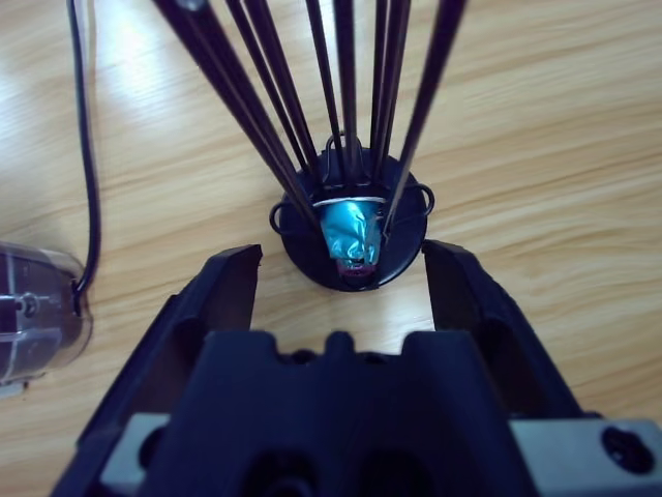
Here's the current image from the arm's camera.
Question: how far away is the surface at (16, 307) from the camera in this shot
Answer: 185 millimeters

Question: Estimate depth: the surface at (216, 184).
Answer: 248 millimeters

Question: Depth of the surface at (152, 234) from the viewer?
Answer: 246 millimeters

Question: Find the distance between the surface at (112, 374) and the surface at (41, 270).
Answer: 90 millimeters

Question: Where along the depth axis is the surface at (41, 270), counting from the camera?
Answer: 211 millimeters

